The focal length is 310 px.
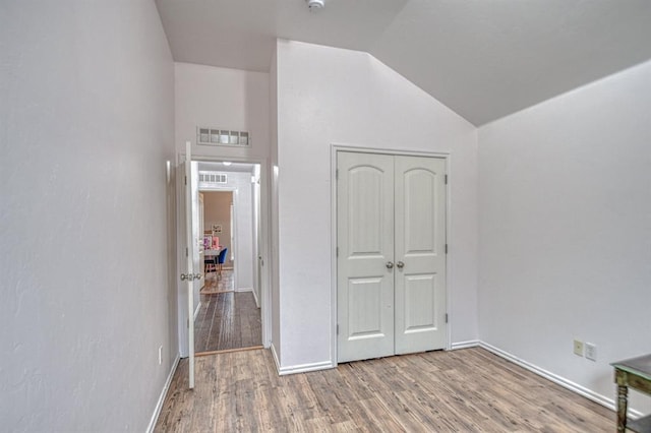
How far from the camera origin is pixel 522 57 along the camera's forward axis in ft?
8.13

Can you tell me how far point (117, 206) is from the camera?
1567 millimetres

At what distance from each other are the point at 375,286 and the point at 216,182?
14.7ft

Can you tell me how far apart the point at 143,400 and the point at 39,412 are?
125cm

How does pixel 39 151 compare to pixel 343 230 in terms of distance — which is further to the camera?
pixel 343 230

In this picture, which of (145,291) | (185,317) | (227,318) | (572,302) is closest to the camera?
(145,291)

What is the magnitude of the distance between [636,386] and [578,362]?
882 millimetres

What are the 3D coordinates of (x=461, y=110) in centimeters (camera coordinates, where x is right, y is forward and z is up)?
(150, 338, 118)

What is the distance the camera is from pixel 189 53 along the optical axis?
306 centimetres

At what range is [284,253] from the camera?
2.88 m

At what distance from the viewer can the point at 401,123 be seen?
3.27 m

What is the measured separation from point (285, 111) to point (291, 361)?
2.37 metres

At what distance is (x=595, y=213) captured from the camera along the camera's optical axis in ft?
7.84

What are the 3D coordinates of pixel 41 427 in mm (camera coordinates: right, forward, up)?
(-823, 884, -611)

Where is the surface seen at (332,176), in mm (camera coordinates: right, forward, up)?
(66, 3025, 398)

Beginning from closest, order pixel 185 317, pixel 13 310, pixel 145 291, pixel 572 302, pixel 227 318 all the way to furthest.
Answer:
pixel 13 310, pixel 145 291, pixel 572 302, pixel 185 317, pixel 227 318

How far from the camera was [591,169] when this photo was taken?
7.93 ft

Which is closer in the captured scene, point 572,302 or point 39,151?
point 39,151

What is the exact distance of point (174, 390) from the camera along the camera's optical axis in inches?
102

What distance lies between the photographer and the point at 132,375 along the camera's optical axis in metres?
1.74

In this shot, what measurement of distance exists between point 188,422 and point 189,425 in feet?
0.13

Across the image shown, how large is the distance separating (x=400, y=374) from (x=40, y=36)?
10.5 ft

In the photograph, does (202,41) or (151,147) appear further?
(202,41)
